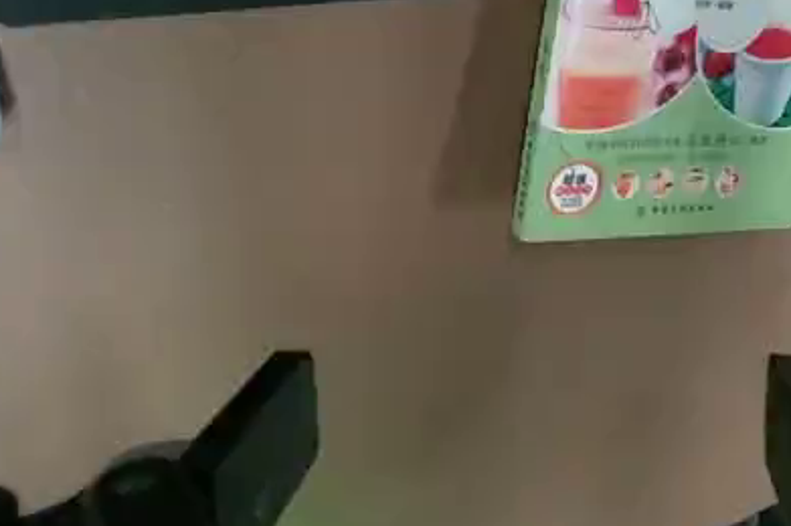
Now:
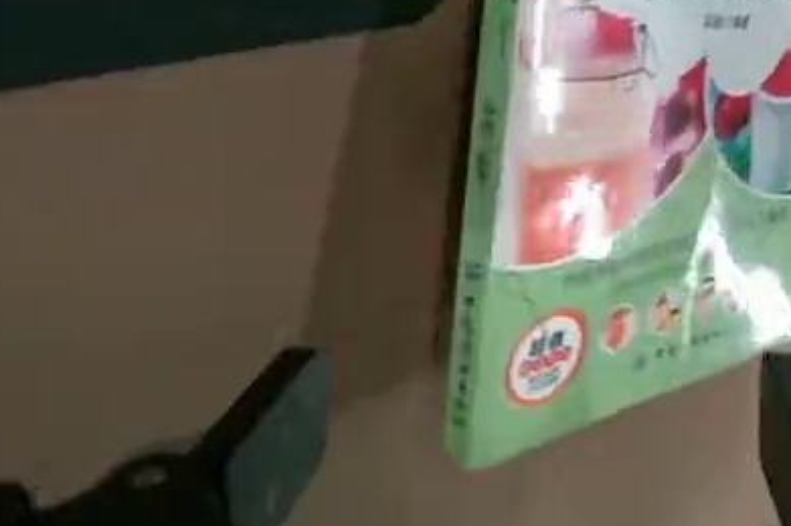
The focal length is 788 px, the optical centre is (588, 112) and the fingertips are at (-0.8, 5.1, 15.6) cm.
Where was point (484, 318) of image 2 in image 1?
[536, 154]
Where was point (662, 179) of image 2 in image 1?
[661, 97]
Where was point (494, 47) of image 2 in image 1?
[551, 7]
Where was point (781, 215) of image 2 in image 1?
[761, 140]
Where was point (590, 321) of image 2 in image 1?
[605, 174]
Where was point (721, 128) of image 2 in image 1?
[709, 72]
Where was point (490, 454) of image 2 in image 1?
[535, 235]
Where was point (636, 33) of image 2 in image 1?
[642, 5]
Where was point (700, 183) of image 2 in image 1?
[691, 105]
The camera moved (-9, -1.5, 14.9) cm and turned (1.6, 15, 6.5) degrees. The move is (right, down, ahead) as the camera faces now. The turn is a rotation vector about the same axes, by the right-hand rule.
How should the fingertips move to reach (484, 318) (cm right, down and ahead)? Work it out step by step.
In image 1: (536, 154)
Lens distortion: small
With the camera's turn undone = (536, 154) rotated by (-1.6, -15, -6.5) degrees = (327, 197)
Shift in x = 327 − 484 = -157 px
Pixels from centre = 327 − 588 = -261 px
Depth = (focal length × move right − pixels from centre × move ahead) ÷ shift = (788 × (-9) − (-261) × 14.9) ÷ (-157) = (-7092 − (-3888.9)) ÷ (-157) = -3203.1 ÷ (-157) = 20.4 cm
Right of the camera = (x − centre x) × depth ÷ focal length = (484 − 588) × 20.4 ÷ 788 = -2.7 cm
Down from the camera = (y − centre y) × depth ÷ focal length = (318 − 112) × 20.4 ÷ 788 = 5.3 cm
Offset = (right, down, depth) − fingertips = (-2.7, 5.3, 20.4) − (-0.8, 5.1, 15.6) = (-1.9, 0.2, 4.8) cm
Would the fingertips close on that exact spot? no
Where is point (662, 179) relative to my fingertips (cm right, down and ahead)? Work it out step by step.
In image 1: (661, 97)
Lens distortion: small
With the camera's turn undone = (661, 97) rotated by (-1.6, -15, -6.5) degrees = (453, 123)
Shift in x = 453 − 662 = -209 px
Pixels from centre = 453 − 588 = -135 px
Depth = (focal length × move right − pixels from centre × move ahead) ÷ shift = (788 × (-9) − (-135) × 14.9) ÷ (-209) = (-7092 − (-2011.5)) ÷ (-209) = -5080.5 ÷ (-209) = 24.3 cm
Right of the camera = (x − centre x) × depth ÷ focal length = (662 − 588) × 24.3 ÷ 788 = 2.3 cm
Down from the camera = (y − centre y) × depth ÷ focal length = (179 − 112) × 24.3 ÷ 788 = 2.1 cm
Offset = (right, down, depth) − fingertips = (2.3, 2.1, 24.3) − (-0.8, 5.1, 15.6) = (3.1, -3.0, 8.7) cm
Would the fingertips close on that exact spot? no
